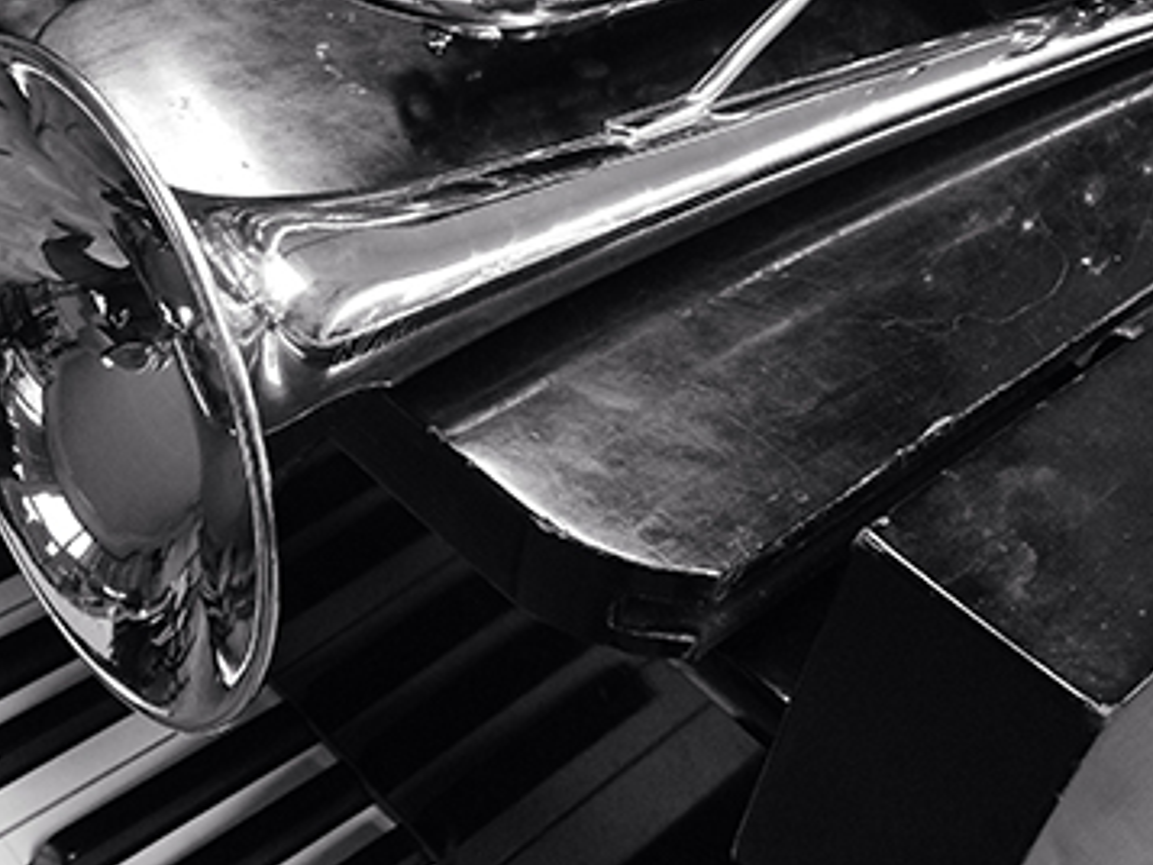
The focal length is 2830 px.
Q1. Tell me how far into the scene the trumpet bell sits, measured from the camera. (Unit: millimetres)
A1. About 513 mm from the camera.

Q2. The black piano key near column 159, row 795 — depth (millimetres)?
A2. The black piano key near column 159, row 795 sits about 585 mm away.

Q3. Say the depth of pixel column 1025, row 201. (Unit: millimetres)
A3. 507 mm.

